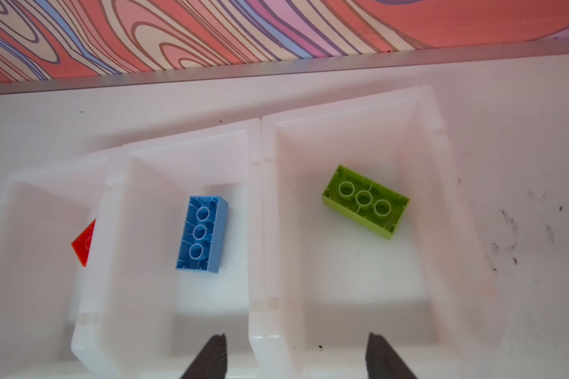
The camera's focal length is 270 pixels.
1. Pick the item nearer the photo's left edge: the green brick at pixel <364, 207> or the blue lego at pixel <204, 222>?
The blue lego
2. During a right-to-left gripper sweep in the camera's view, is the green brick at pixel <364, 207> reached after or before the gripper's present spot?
Before
